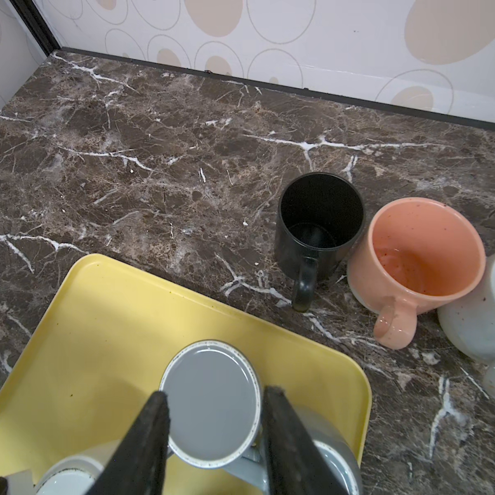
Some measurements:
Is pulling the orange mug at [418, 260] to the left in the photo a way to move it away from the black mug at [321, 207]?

no

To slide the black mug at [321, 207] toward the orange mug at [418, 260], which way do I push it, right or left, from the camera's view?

right

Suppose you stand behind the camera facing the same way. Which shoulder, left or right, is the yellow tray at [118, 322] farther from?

right

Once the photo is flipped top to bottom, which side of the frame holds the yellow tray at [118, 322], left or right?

left

